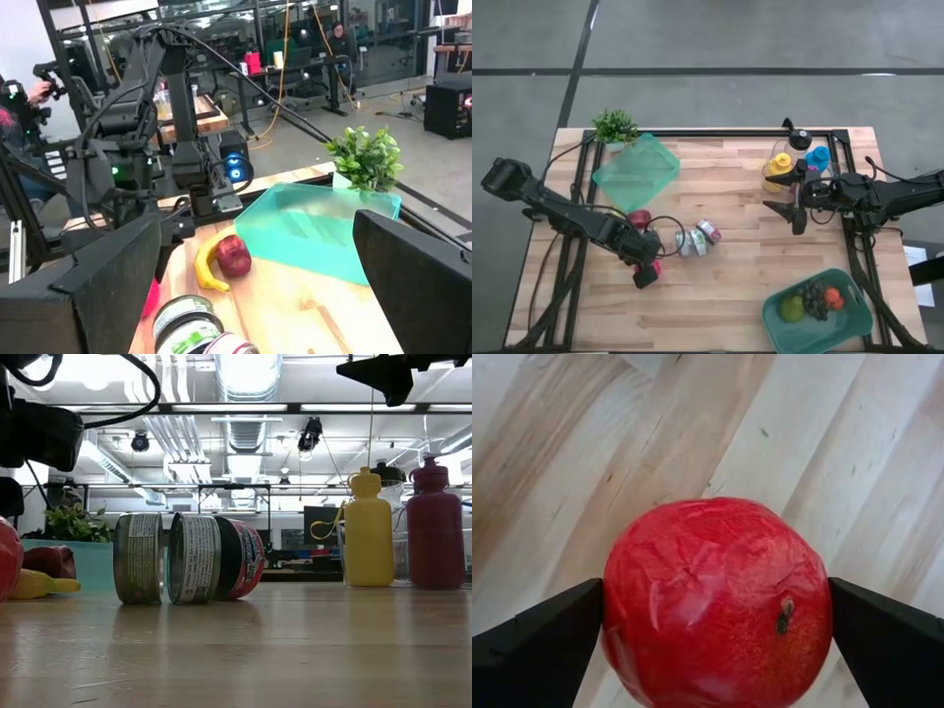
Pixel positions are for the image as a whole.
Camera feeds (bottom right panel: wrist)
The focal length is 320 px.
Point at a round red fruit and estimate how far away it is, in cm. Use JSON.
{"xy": [712, 599], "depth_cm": 8.0}
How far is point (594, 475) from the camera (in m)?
0.12
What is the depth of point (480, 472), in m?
0.11
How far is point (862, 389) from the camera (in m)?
0.15
